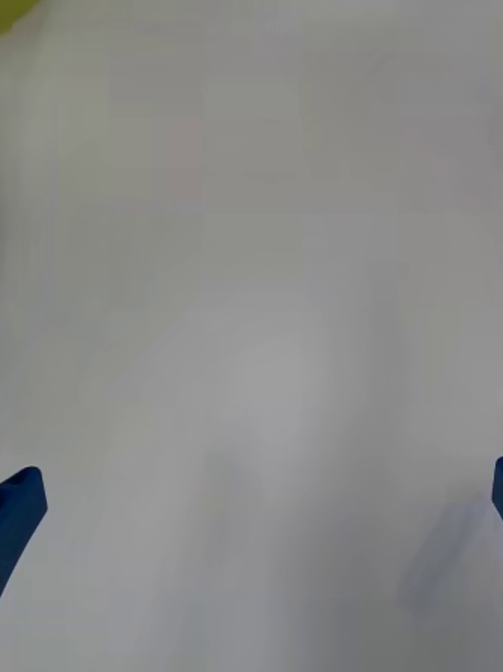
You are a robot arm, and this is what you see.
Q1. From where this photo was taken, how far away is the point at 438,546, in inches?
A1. ~12.7 in

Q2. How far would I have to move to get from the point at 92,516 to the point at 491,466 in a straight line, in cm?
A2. ~22.8 cm

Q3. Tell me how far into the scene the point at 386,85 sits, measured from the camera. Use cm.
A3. ~39.2 cm

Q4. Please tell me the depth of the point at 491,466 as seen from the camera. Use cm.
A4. ~32.8 cm

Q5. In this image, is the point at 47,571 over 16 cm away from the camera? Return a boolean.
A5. true

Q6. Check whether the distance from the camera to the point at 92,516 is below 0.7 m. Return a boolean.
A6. true

